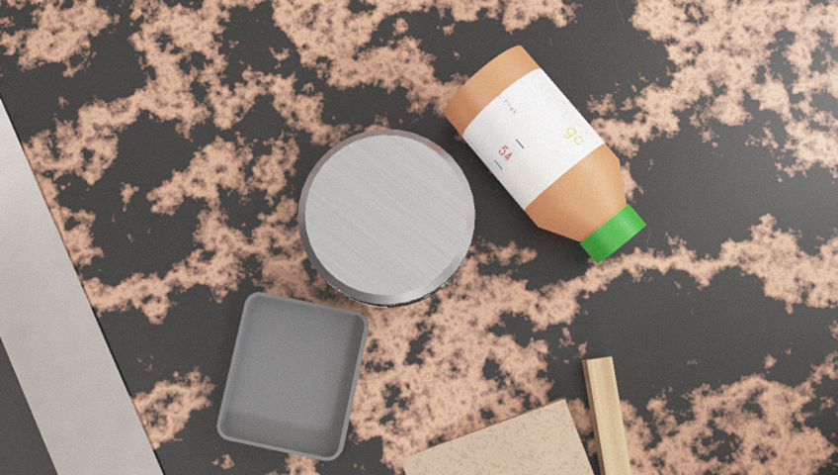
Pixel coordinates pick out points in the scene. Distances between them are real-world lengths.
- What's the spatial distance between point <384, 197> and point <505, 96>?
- 0.074 m.
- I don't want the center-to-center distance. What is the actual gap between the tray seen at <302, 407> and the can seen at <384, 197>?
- 0.005 m.
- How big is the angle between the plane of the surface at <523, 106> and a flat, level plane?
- 2 degrees.
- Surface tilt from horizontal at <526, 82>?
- 23 degrees.
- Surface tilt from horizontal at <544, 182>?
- 33 degrees.
